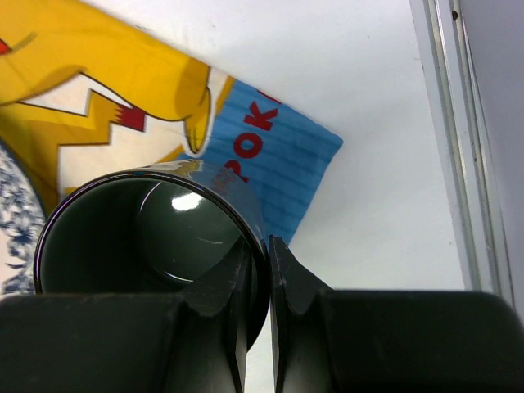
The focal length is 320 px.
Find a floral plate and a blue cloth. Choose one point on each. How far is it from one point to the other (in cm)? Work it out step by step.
Floral plate: pixel (22, 219), depth ≈ 22.0 cm
Blue cloth: pixel (281, 151), depth ≈ 23.1 cm
Offset in the image plane ≈ 18.5 cm
Depth offset = 23.1 − 22.0 = 1.1 cm
Straight-line distance = √(offset in the image plane² + depth offset²) = √(18.5² + 1.1²) = 18.5 cm
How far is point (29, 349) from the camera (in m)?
0.03
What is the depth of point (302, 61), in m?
0.22
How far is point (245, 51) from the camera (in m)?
0.22
